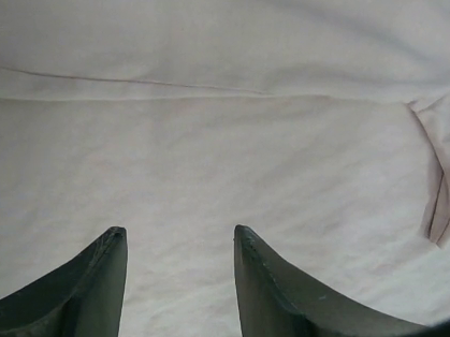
Estimate the distance between the fingertips and the cloth at pixel <301, 83>.
A: 17 centimeters B: 24 centimeters
Answer: A
